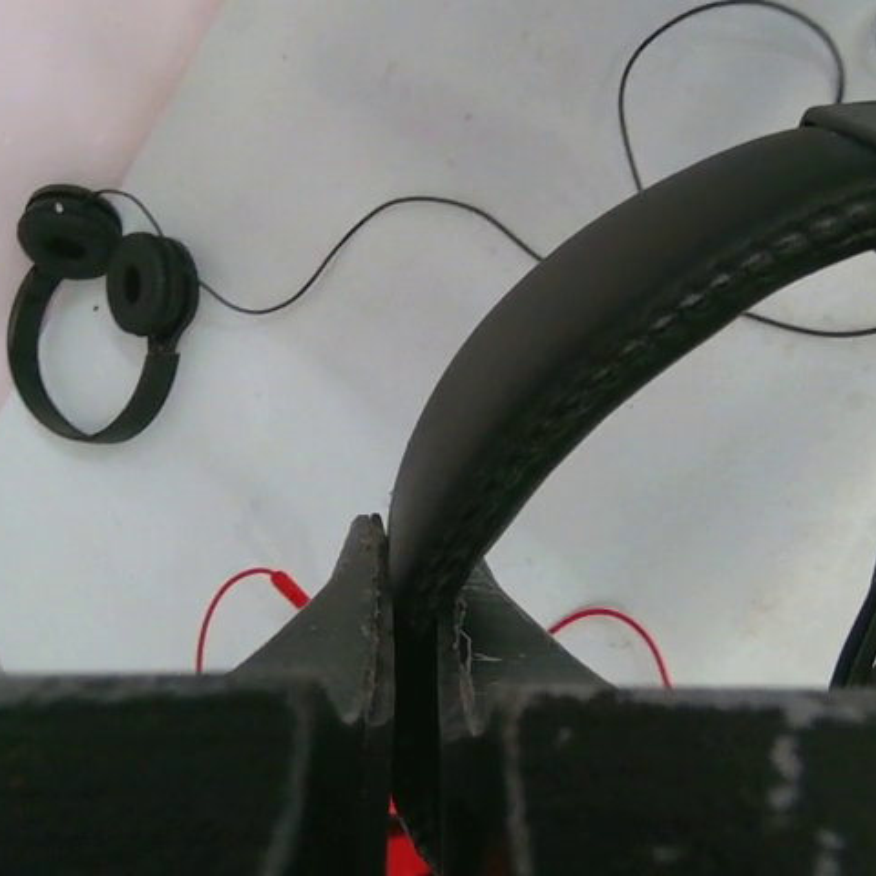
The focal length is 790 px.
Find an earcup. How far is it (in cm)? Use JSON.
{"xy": [72, 227], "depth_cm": 54.5}
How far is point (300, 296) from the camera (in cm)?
50.4
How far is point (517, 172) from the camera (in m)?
0.441
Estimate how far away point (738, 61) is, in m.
0.389
